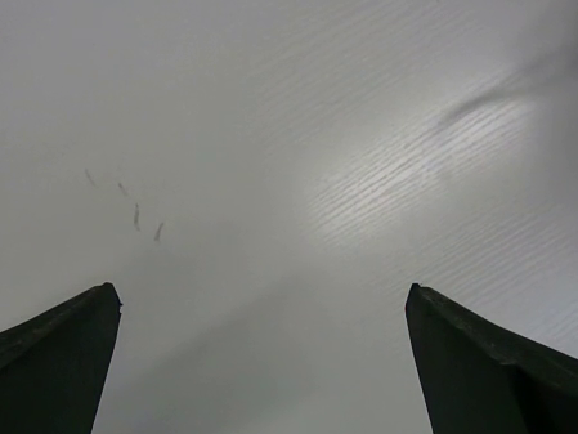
**Along the viewing direction, how far away is the point at column 381, row 420? No need to be exact.**
329 mm

**Would the point at column 242, row 331 be more than 500 mm from the camera in this shot? (Y/N)**
N

**I'd like the distance from the camera to the point at column 90, row 5. No need to be exact.**
334 mm

**I want to know how far the point at column 511, row 265 is from the camera. No need to be exact.**
336 mm

**Give the depth of the point at column 457, row 47 relative to the camera. No need to be exact.**
341 mm

**Could you estimate how far the point at column 242, row 417 is from the camera? No need to be exact.**
326 mm

